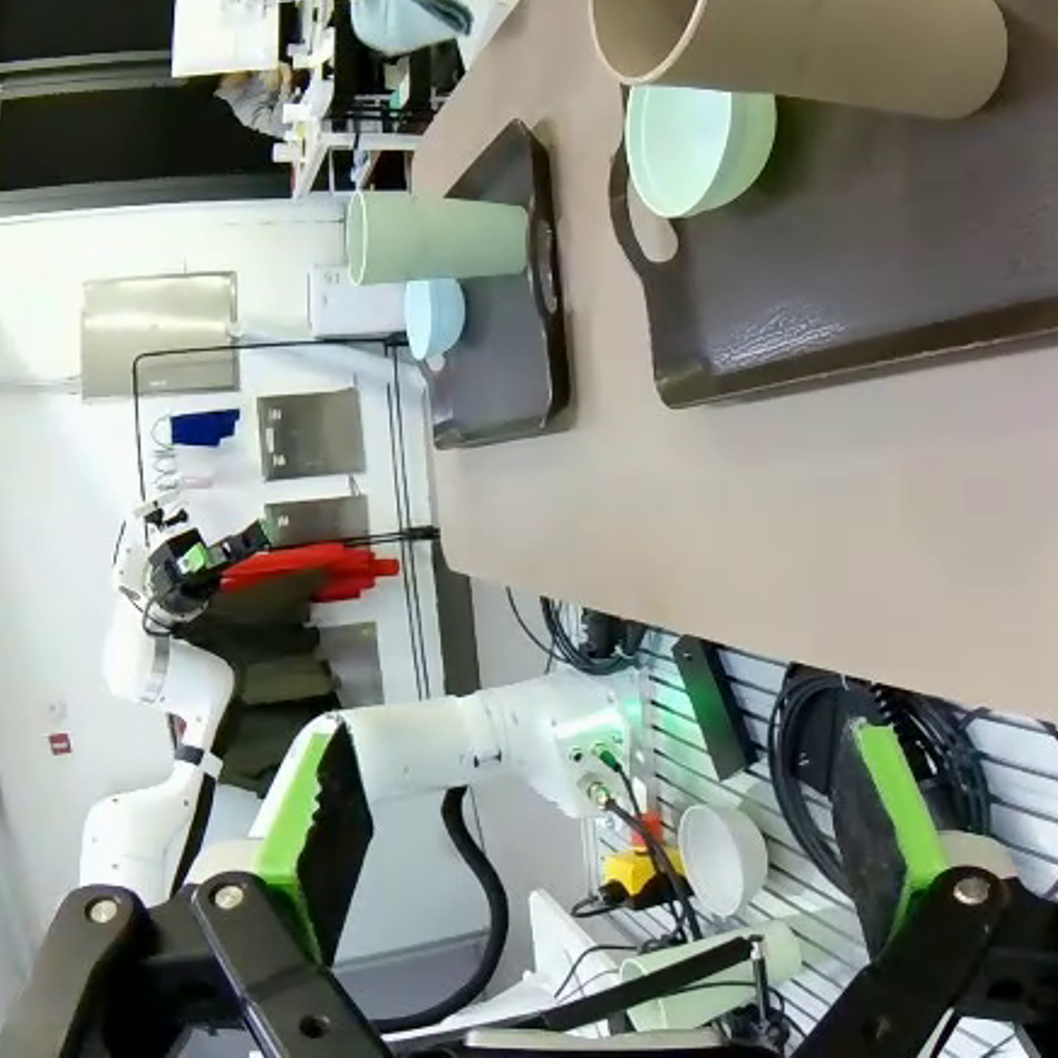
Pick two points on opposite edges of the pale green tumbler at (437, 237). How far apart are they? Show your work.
Real span ≈ 7.0 cm
Endpoints: (437, 199), (437, 277)
Apparent span = 277 - 199 = 78 px
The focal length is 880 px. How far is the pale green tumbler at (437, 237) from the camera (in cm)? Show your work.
Depth = focal length × real span / apparent span = 880 × 7.0 / 78 = 79.0 cm
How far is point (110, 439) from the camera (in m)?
3.77
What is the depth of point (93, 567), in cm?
373.8
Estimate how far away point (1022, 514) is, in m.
0.34
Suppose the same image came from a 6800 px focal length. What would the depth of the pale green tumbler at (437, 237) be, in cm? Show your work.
Depth = focal length × real span / apparent span = 6800 × 7.0 / 78 = 610.3 cm
